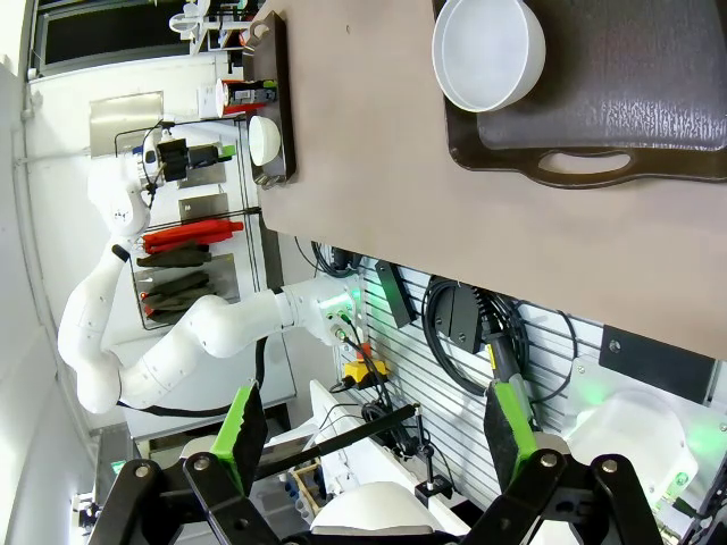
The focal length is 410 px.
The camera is 30 centimeters above the table.
